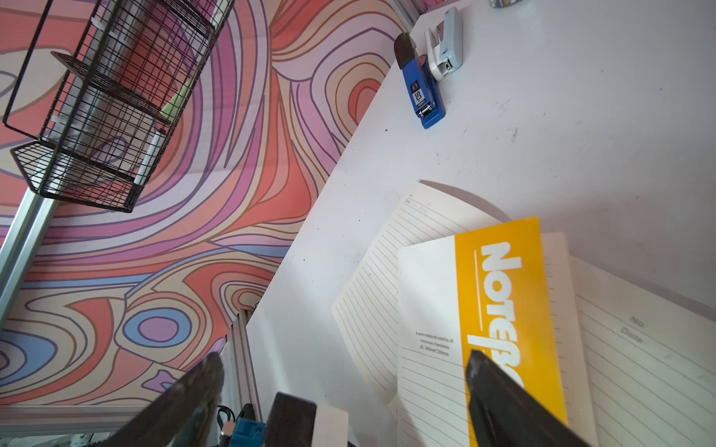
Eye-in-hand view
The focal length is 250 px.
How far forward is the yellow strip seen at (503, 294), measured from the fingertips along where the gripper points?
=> 8.6 centimetres along the approach axis.
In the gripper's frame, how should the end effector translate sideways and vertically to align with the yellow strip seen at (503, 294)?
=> Go 11.8 centimetres to the right and 4.3 centimetres down.
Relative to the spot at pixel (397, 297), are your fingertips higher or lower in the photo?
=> The fingertips are lower in the photo.
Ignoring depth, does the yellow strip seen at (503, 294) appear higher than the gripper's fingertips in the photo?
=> Yes.
